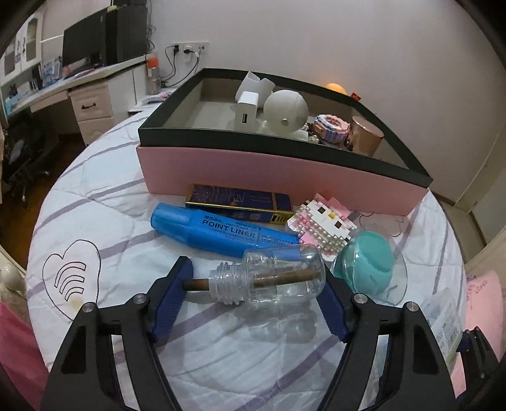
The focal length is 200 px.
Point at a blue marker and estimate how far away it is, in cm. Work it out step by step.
Pixel: (199, 229)
Edge pixels: (218, 253), (227, 217)
Size in the image = √((227 - 218)² + (253 - 217)²) = 37 px
True size ≈ 2.4 cm
Depth = focal length × true size / size in the image = 200 × 2.4 / 37 = 13.0 cm
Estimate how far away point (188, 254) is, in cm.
11.9
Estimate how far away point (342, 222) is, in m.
0.125
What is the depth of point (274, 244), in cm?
12.1
